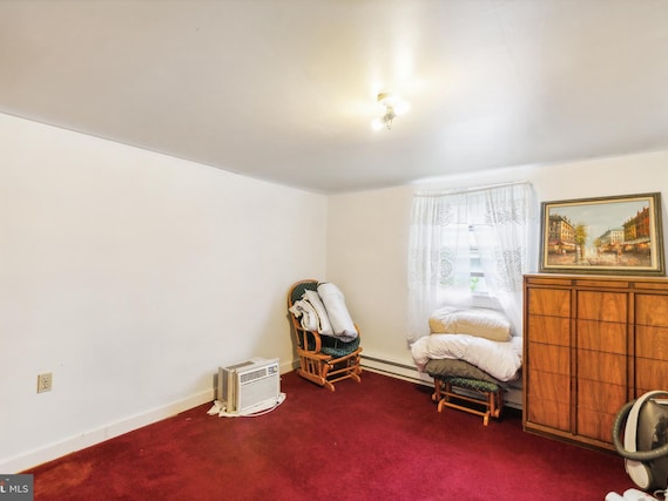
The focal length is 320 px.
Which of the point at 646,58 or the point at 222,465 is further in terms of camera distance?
the point at 222,465

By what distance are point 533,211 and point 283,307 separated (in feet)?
9.05

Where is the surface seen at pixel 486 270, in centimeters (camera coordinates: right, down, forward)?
(148, 19, 317)

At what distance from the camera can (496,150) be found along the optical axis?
262 cm

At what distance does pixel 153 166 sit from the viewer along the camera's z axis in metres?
2.66

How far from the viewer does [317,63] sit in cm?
145

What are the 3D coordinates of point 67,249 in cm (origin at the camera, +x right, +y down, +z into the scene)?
(-184, -1, 220)

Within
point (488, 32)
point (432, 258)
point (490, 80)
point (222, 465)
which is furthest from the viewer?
point (432, 258)

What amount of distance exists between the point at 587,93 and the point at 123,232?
312 centimetres

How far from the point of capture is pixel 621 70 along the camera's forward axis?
1499 mm

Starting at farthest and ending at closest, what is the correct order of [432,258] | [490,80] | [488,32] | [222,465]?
1. [432,258]
2. [222,465]
3. [490,80]
4. [488,32]

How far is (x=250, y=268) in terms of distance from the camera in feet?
11.3

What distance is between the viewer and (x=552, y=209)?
2.90 metres

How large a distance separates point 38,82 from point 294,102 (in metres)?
1.30

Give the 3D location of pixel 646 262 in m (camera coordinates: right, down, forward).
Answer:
(2.36, 0.09, 2.50)

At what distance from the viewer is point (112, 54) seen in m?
1.39

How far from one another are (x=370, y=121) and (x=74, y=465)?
9.53 feet

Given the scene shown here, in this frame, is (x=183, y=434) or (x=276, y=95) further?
(x=183, y=434)

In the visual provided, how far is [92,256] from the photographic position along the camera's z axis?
231 centimetres

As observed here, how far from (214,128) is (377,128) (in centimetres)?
111

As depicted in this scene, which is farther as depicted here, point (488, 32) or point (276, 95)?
point (276, 95)

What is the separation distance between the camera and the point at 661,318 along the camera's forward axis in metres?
2.14

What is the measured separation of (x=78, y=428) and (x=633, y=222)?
4.39 metres
